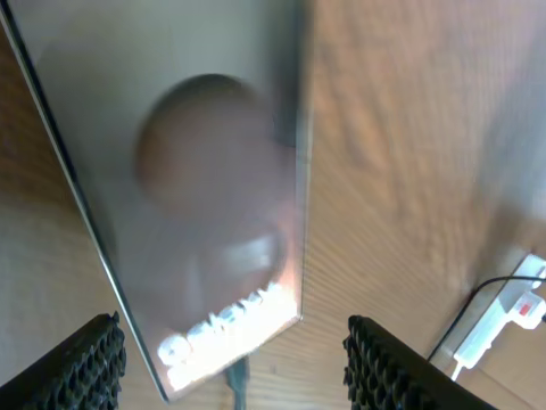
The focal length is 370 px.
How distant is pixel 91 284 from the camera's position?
4.52 inches

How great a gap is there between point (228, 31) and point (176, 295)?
9.1 centimetres

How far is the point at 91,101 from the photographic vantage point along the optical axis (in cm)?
8.7

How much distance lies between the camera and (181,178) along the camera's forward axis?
0.114m

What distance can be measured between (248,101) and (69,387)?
9.1 centimetres

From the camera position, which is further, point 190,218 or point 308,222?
point 308,222

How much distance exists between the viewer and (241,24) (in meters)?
0.105

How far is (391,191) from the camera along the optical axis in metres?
0.225

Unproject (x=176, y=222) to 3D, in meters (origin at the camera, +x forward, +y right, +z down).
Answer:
(0.120, -0.032, 0.006)

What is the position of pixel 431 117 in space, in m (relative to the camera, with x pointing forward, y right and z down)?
(0.215, 0.089, -0.049)

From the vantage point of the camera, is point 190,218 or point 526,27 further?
point 526,27

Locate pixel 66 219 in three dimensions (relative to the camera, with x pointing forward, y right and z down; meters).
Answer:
(0.100, -0.058, 0.004)

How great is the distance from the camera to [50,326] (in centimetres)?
11.1

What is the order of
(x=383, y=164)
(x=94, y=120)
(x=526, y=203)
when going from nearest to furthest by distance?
(x=94, y=120), (x=383, y=164), (x=526, y=203)

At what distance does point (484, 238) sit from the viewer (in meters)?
0.423

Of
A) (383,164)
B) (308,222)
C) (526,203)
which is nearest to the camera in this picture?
(308,222)

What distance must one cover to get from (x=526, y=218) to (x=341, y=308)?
0.407 m

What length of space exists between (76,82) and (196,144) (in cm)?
3.8

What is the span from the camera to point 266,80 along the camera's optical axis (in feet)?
0.393

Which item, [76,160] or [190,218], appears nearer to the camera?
[76,160]

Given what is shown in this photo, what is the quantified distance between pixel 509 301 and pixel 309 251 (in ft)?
1.854

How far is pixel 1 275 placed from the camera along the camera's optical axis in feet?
0.310

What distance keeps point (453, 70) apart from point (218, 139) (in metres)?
0.155
